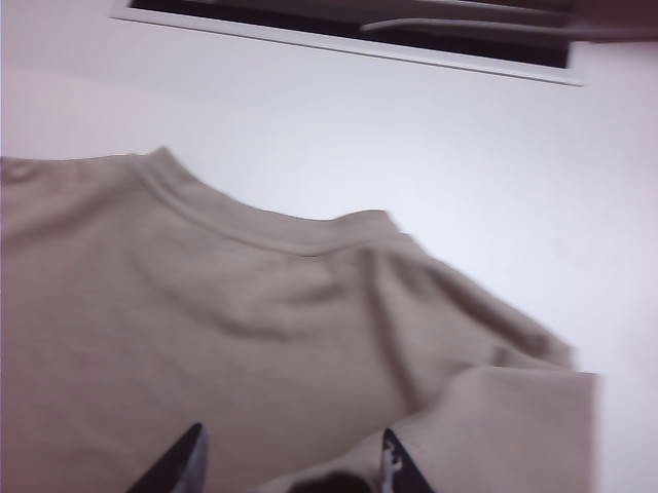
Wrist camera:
further back: the spot at pixel <533, 97> or the spot at pixel <556, 461>: The spot at pixel <533, 97>
estimated depth of the spot at pixel <545, 300>: 27 centimeters
excess range of the spot at pixel <83, 207> relative to the spot at pixel <5, 428>: 5 centimeters
the spot at pixel <492, 261> z distance from camera: 29 centimeters
the spot at pixel <226, 226> depth from viewpoint: 31 centimeters
estimated 3D distance, the spot at pixel <492, 261> to the spot at pixel <226, 226>: 17 centimeters
